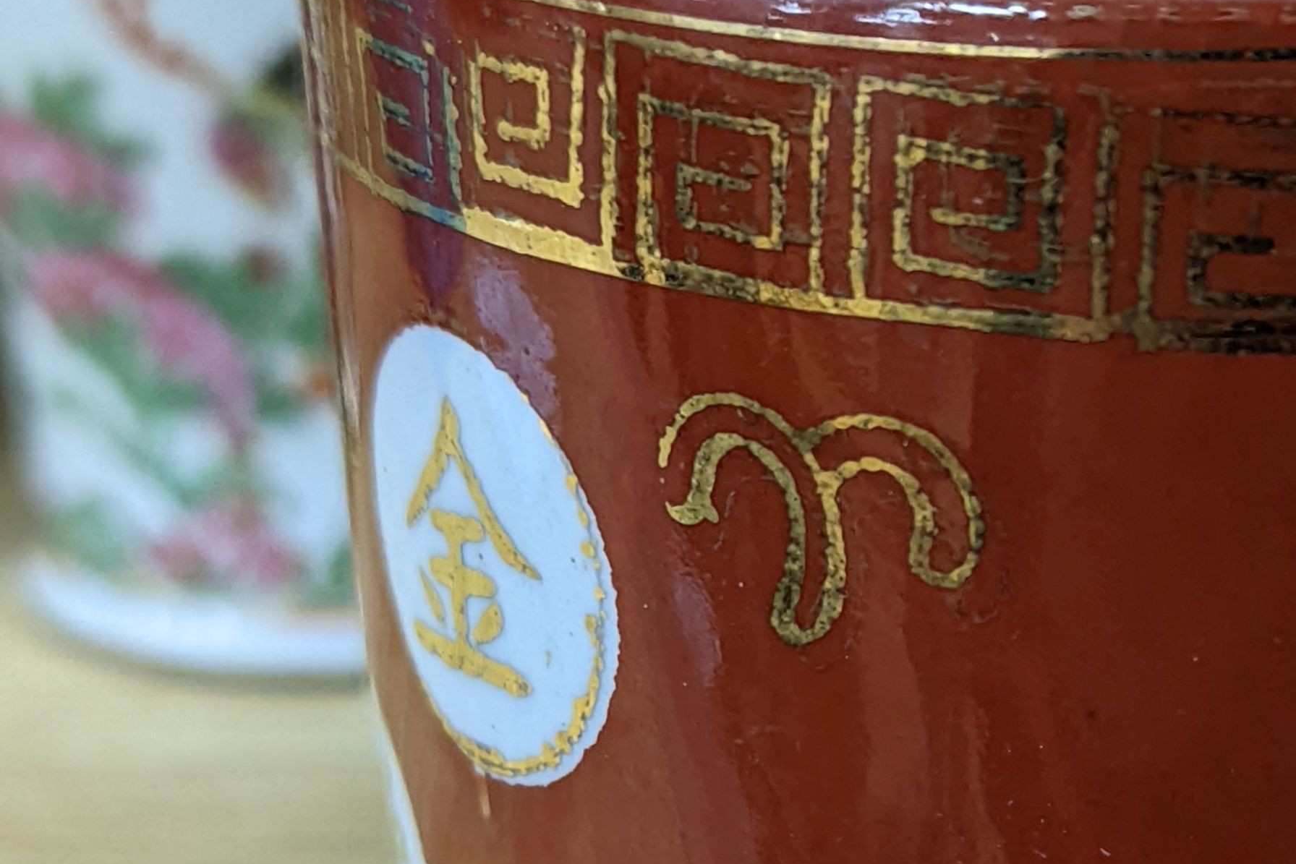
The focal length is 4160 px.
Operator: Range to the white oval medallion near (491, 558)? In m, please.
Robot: Somewhere near 0.195 m.
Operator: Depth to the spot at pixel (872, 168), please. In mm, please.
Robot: Looks like 175 mm.
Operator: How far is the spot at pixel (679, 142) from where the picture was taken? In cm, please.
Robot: The camera is 17.8 cm from the spot at pixel (679, 142).
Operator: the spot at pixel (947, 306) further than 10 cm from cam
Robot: Yes.
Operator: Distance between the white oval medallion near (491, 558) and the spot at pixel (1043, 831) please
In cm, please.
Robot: Close to 3.1 cm.
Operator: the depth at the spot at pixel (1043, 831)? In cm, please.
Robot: I'd say 18.4 cm.
